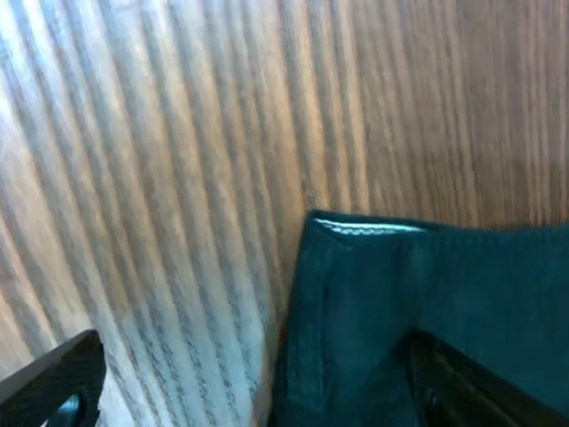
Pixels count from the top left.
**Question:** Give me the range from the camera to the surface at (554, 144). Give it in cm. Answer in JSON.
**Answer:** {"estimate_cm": 11.4}

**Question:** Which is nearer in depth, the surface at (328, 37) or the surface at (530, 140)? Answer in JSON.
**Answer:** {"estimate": "surface at (328, 37)"}

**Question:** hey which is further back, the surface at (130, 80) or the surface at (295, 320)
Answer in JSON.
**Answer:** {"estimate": "surface at (295, 320)"}

